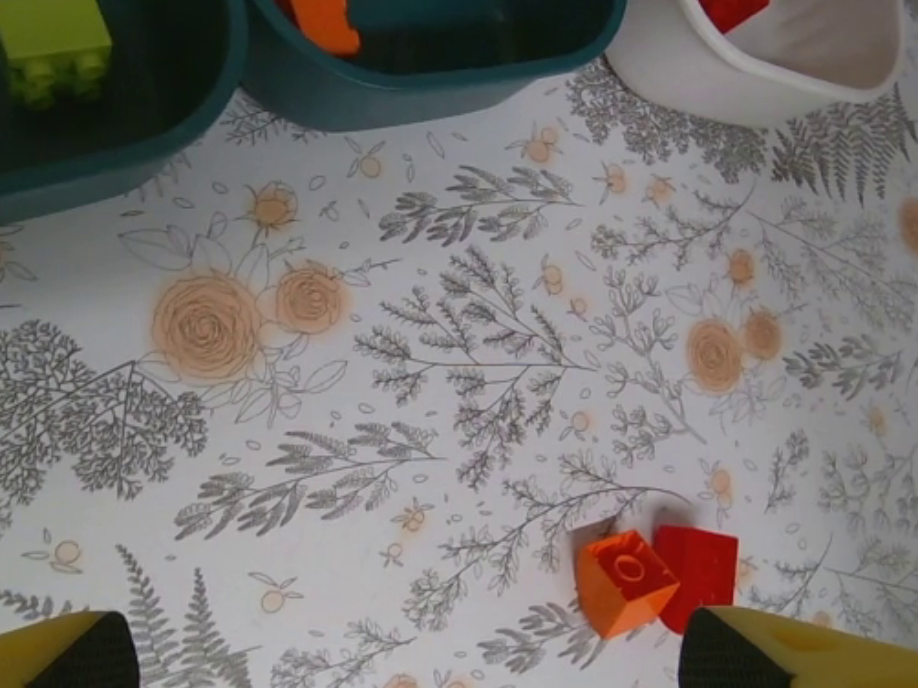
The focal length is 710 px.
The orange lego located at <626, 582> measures 4.0 centimeters across.
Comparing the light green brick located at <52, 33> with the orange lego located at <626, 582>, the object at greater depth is the orange lego.
